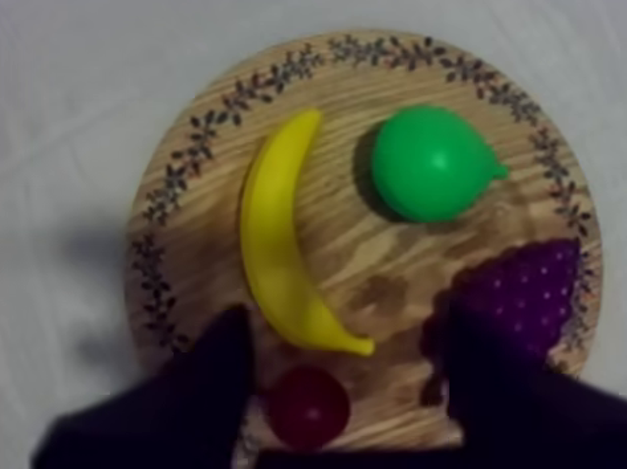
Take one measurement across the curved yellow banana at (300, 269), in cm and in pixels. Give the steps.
Real size ~ 13.3 cm
Edges: (269, 135), (319, 348)
Size in pixels = sqrt((319 - 269)**2 + (348 - 135)**2) = 219 px
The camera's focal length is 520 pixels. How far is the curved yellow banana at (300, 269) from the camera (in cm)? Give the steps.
Depth = focal length * real size / size in pixels = 520 * 13.3 / 219 = 31.6 cm
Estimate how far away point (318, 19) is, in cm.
34.9
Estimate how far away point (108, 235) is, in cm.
32.0
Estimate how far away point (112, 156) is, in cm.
32.5
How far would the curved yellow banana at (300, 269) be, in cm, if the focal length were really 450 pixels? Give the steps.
Depth = focal length * real size / size in pixels = 450 * 13.3 / 219 = 27.3 cm
